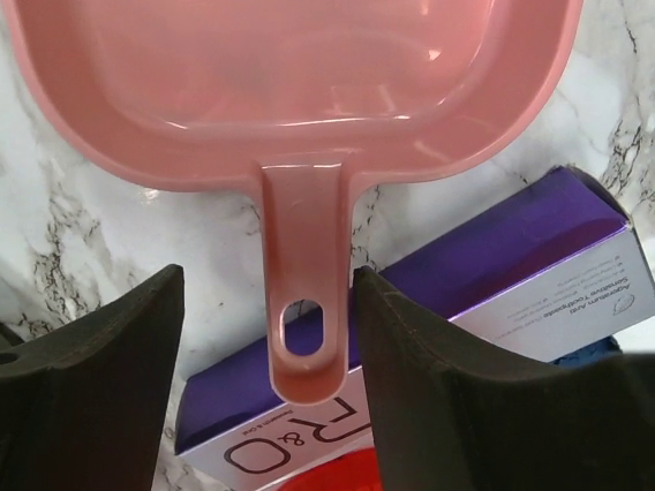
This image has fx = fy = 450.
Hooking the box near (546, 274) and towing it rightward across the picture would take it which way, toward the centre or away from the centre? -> away from the centre
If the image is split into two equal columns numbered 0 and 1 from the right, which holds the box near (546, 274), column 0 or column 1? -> column 0
